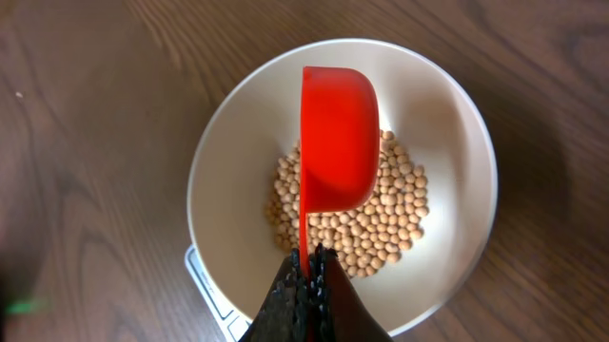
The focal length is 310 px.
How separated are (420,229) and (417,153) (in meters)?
0.050

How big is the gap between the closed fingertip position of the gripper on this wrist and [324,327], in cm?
3.5

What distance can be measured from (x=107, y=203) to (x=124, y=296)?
0.112 metres

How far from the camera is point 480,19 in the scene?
0.263m

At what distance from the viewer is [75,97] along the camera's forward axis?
1.451 feet

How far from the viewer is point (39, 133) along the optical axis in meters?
0.450

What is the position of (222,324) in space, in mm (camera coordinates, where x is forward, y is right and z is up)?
(253, -65, -128)

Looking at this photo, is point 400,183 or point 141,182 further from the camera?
point 141,182

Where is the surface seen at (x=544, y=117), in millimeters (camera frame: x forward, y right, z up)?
(225, 179, 38)

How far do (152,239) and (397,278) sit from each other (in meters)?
0.254

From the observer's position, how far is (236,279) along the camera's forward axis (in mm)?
174

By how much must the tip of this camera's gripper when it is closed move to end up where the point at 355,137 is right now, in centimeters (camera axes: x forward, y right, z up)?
(1.0, 1.8, 4.6)

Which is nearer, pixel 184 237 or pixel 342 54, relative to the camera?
pixel 342 54

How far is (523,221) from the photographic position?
212 mm

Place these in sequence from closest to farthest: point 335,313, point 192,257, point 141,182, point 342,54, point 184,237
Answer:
point 335,313
point 342,54
point 192,257
point 184,237
point 141,182

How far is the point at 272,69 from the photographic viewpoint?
0.197 metres

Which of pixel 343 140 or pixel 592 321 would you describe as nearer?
pixel 343 140

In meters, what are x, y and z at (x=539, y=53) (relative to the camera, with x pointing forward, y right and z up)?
(0.238, 0.185, 0.090)

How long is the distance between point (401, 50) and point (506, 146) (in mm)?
126

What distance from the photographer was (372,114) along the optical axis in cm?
11.1

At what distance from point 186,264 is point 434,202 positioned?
0.219 metres

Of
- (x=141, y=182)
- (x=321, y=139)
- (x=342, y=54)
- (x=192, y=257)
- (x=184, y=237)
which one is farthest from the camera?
(x=141, y=182)

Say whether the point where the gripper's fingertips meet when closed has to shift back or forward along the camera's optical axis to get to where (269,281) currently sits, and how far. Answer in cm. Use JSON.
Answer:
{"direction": "forward", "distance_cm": 9.5}

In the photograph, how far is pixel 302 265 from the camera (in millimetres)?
87

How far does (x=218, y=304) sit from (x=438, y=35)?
301 mm

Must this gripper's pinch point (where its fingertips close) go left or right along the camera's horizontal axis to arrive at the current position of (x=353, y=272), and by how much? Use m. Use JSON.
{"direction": "right", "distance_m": 0.034}

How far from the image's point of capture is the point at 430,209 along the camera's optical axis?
19.3cm
